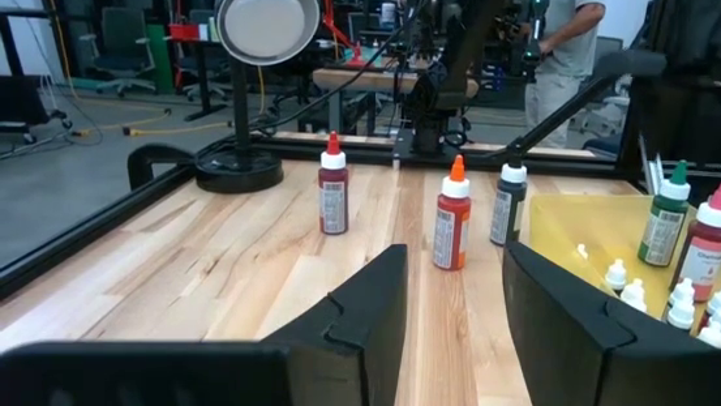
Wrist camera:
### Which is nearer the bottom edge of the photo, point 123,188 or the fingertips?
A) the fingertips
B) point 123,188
A) the fingertips

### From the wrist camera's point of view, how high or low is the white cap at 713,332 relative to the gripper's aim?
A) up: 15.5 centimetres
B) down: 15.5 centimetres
B) down: 15.5 centimetres

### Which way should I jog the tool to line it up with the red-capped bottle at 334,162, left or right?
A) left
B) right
A) left

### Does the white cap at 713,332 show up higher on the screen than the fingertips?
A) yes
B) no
B) no

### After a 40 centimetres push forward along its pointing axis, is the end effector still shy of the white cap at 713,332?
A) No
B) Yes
A) No

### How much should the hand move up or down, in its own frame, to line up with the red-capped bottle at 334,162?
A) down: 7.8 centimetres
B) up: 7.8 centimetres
A) down: 7.8 centimetres

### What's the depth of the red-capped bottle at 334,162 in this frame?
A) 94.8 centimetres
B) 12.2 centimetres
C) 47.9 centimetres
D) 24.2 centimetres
C) 47.9 centimetres

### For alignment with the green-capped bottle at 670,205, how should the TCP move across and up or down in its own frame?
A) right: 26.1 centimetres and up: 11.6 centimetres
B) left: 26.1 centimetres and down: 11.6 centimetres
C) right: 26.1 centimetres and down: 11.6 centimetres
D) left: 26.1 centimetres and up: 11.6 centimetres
C) right: 26.1 centimetres and down: 11.6 centimetres

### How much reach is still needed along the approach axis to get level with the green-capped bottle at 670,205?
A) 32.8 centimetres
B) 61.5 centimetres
A) 32.8 centimetres

